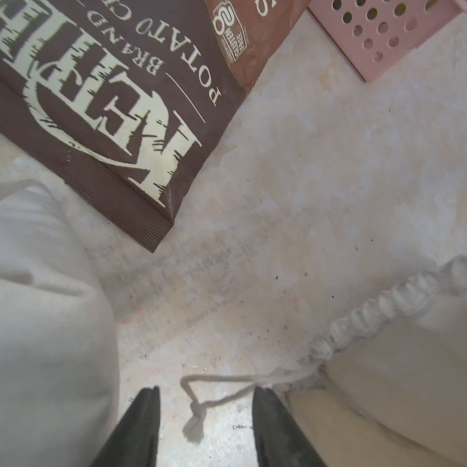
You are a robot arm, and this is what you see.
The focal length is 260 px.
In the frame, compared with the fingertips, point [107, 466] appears lower.
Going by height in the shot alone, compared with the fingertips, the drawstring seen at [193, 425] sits lower.
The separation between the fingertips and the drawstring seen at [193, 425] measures 9.6 centimetres.
